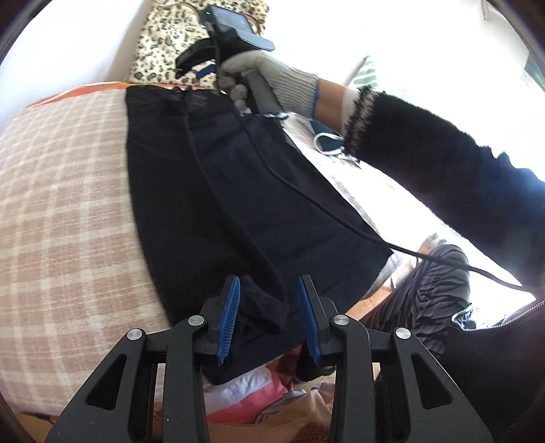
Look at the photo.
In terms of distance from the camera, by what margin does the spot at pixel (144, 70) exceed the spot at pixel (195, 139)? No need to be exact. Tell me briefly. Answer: 3 inches, approximately.
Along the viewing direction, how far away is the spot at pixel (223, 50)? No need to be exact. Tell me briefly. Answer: It's about 8 inches away.
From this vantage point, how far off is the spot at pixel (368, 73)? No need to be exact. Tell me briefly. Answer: Maybe 28 inches.
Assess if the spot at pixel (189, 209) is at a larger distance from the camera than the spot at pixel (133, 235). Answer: Yep.
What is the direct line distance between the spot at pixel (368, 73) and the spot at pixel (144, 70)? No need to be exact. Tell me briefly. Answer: I get 36 inches.
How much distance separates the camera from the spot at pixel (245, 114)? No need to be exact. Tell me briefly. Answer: That's 15 inches.
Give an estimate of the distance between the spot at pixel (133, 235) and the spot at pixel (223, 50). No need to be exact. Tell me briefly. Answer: Roughly 10 inches in a straight line.
